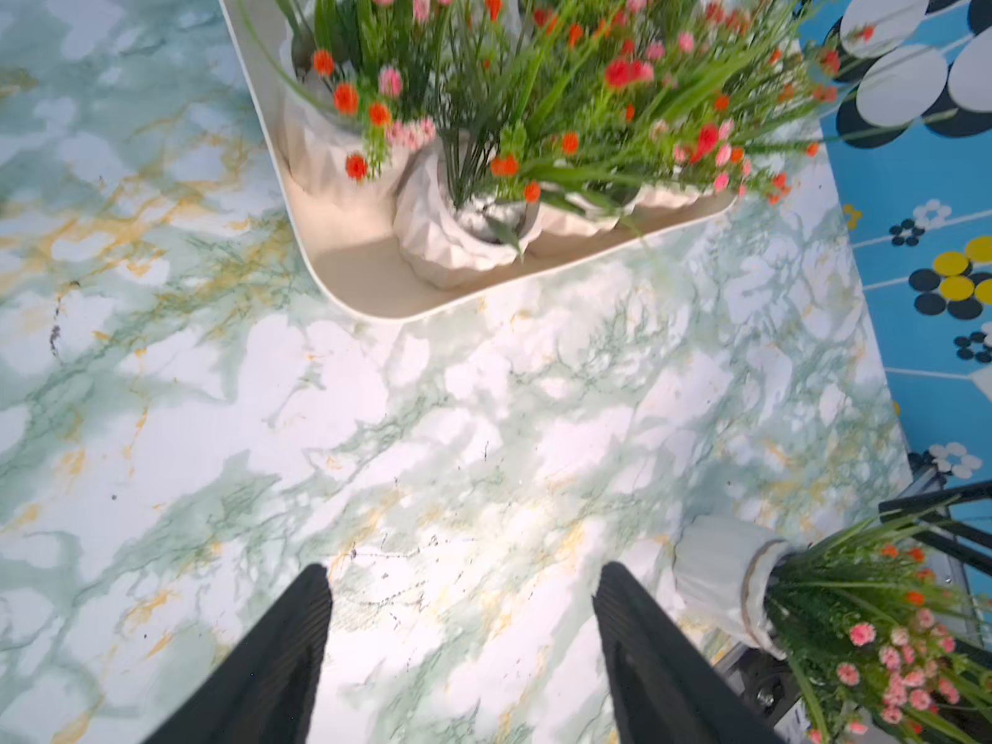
forward reach from the gripper tips to the ribbed white pot located at (728, 553) (centimeters): 18.8
L/R of the ribbed white pot located at (728, 553) w.r.t. gripper: right
left-right and up-down from the tool axis to the potted gypsophila located at (359, 48) (centimeters; use signs: + is left and up): 4.4, 11.8
TCP to the potted gypsophila located at (359, 48) along tool axis (centimeters): 16.7
